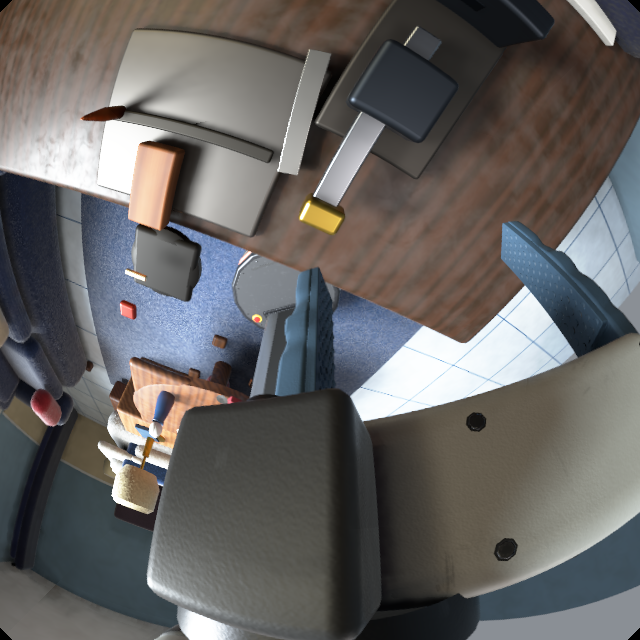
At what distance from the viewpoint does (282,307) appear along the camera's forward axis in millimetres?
1226

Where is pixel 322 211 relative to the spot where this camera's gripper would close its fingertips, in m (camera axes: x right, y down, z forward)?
(-0.001, -0.110, 0.165)

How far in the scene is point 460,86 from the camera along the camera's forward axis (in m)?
0.217

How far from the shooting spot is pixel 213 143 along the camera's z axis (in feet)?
0.939

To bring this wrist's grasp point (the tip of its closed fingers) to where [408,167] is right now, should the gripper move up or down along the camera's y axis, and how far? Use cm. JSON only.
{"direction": "up", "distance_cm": 18.6}

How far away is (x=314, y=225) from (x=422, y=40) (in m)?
0.272

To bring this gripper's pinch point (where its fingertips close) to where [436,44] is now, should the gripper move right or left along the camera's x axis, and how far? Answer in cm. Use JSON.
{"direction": "right", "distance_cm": 12.6}

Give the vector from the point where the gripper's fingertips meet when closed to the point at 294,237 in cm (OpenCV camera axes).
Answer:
(-4.4, -11.3, 27.7)

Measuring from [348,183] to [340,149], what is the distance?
0.044 meters

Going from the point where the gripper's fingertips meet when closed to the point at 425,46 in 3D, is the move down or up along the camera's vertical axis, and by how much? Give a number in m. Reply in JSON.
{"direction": "up", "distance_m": 0.283}

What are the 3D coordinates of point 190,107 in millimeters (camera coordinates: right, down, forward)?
(-176, -289, 252)

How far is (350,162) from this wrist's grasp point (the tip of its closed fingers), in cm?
21.8

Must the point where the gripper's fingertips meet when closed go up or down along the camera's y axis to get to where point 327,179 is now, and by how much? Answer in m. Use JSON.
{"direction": "up", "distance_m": 0.149}

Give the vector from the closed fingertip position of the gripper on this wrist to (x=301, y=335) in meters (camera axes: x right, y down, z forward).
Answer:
(-0.010, 0.024, -0.040)

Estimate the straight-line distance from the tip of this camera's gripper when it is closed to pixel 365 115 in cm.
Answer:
23.6

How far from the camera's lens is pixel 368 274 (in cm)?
45.7

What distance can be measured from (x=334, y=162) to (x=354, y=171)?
0.026m

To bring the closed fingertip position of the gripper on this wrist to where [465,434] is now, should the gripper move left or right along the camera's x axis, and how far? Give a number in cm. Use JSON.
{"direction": "right", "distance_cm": 2.4}

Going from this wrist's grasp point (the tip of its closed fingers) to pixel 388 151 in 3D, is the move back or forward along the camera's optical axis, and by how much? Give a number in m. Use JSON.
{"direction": "forward", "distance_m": 0.157}

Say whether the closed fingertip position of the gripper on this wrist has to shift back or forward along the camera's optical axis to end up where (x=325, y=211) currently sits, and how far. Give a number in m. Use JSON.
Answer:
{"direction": "forward", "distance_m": 0.165}
